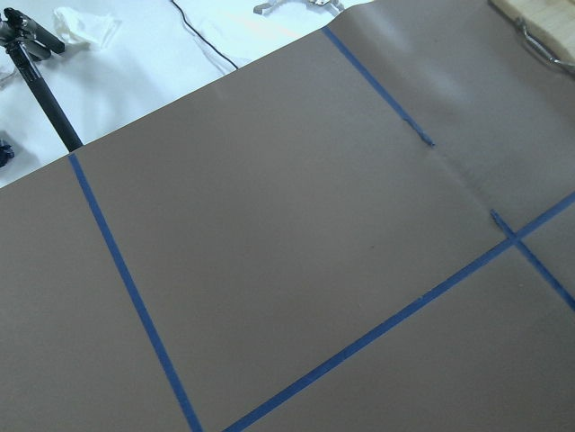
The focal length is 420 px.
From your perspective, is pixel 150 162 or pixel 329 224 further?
pixel 150 162

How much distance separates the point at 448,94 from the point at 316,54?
0.629 feet

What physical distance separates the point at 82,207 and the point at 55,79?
34.6 centimetres

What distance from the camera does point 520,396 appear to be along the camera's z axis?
414 millimetres

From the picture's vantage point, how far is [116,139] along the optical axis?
555 mm

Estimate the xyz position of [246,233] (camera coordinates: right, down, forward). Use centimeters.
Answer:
(-4.9, 1.8, 49.4)

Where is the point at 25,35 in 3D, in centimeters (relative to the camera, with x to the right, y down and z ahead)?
(-40.4, -28.1, 63.9)

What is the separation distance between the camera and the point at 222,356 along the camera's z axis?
43.9 cm

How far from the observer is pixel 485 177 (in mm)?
513

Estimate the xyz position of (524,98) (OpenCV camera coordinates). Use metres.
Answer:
(0.316, -0.160, 0.557)

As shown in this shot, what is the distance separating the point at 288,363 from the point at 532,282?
28.1cm

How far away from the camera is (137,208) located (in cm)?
51.3

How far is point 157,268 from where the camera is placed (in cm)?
48.1

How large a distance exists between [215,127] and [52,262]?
0.257 meters

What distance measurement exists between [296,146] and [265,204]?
9.1 cm

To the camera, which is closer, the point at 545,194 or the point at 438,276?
the point at 438,276

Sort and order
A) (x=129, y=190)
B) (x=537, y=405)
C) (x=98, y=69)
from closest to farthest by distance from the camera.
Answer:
(x=537, y=405)
(x=129, y=190)
(x=98, y=69)

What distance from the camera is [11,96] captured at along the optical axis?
0.700 metres

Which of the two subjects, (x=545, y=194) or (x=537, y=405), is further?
(x=545, y=194)

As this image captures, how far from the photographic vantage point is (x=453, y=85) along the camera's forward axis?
1.871ft

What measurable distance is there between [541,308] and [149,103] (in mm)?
635

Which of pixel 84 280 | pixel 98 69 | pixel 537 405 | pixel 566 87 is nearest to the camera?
pixel 537 405

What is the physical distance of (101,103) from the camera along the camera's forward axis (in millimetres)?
704
